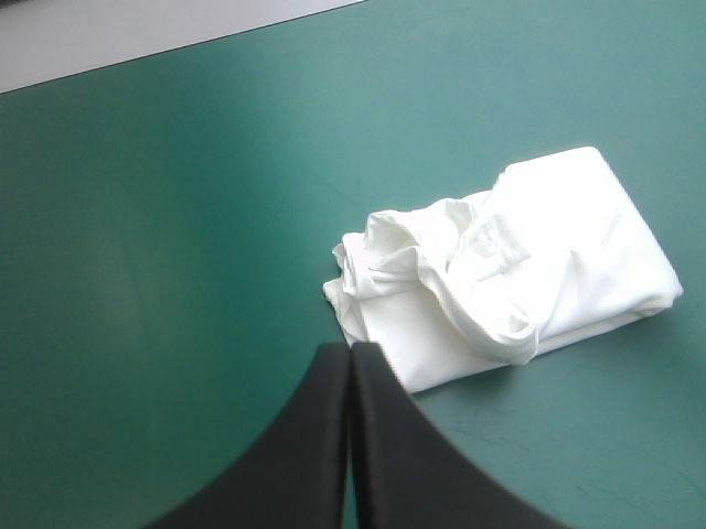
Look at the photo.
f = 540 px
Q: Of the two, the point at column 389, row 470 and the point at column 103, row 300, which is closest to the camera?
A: point at column 389, row 470
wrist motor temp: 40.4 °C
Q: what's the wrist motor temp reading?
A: 40.4 °C
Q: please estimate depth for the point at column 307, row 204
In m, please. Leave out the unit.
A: 0.523
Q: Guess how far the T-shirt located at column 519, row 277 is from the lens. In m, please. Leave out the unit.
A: 0.439
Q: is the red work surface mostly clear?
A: The work surface is dark green, not red, and it's mostly clear.
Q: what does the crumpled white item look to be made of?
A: soft fabric
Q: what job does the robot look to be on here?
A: folding or handling a white cloth item
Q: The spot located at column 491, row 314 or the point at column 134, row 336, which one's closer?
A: spot located at column 491, row 314
